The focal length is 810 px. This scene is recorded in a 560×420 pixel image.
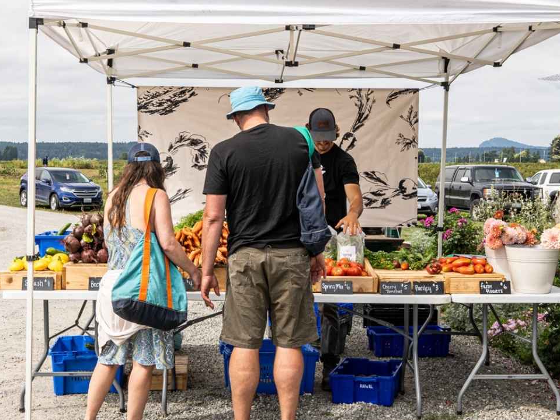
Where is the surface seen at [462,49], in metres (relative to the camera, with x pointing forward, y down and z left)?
(6.61, -1.31, -1.49)

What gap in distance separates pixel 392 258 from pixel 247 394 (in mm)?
1525

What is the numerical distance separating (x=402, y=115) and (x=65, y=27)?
3.52m

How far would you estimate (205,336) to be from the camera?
7065mm

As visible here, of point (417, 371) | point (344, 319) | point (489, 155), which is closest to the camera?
point (417, 371)

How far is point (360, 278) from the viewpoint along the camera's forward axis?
4.58 meters

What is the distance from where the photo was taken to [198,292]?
4566mm

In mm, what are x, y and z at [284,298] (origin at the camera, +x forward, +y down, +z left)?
(4048, 437, -20)

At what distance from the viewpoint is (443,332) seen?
605 cm

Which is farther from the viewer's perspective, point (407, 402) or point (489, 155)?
point (489, 155)

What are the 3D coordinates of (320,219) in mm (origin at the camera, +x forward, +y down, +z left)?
(4014, 48, -201)

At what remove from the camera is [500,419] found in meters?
4.78

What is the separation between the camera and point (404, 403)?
511cm

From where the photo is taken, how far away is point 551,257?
4.61 metres

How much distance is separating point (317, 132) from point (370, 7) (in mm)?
1383

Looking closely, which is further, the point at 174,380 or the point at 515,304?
the point at 515,304

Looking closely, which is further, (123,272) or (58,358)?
(58,358)

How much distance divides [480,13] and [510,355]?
3120 mm

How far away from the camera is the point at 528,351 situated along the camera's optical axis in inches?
246

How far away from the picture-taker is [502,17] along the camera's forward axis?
424 centimetres

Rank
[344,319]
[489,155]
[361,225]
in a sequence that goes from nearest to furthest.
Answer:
[344,319] → [361,225] → [489,155]

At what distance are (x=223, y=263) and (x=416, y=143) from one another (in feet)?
11.6

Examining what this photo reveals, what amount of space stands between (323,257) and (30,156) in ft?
5.36
